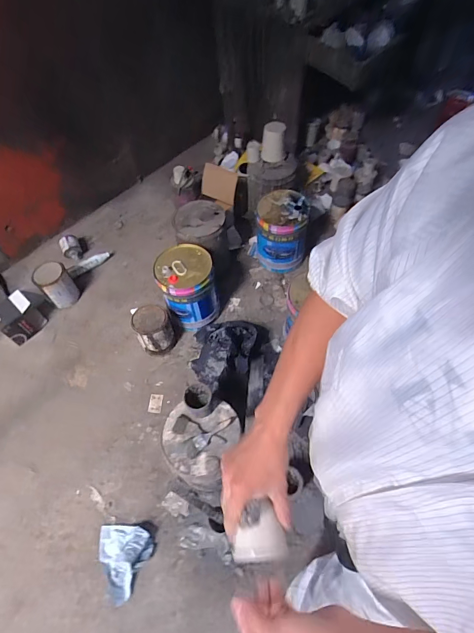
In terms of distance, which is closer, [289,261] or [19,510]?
[19,510]

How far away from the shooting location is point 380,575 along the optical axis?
410 mm

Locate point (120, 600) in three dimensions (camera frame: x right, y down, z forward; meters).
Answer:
(-0.382, 0.929, 1.183)

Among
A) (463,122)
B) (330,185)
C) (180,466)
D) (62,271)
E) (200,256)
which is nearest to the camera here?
(463,122)

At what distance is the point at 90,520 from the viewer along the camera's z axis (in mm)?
1324

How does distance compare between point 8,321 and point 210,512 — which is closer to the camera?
point 210,512

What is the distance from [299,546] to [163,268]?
116.6 cm

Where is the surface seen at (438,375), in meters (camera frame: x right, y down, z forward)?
(0.140, 0.041, 0.250)

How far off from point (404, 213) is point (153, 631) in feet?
4.698

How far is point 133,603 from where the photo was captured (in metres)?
1.178

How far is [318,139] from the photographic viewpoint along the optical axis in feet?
7.617

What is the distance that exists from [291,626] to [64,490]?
50.22 inches

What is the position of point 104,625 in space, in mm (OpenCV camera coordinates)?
(-422, 978, 1146)

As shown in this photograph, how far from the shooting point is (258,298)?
1827 millimetres

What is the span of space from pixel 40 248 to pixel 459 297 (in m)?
2.118

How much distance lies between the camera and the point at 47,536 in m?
1.293

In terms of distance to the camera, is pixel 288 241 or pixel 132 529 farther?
pixel 288 241

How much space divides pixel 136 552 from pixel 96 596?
190 millimetres

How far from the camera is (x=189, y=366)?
1589 mm

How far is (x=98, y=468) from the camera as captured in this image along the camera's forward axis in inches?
55.87

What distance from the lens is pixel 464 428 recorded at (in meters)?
0.239

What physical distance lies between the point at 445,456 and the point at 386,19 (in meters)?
2.263

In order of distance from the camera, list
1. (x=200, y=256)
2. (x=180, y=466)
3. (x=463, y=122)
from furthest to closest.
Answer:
(x=200, y=256)
(x=180, y=466)
(x=463, y=122)
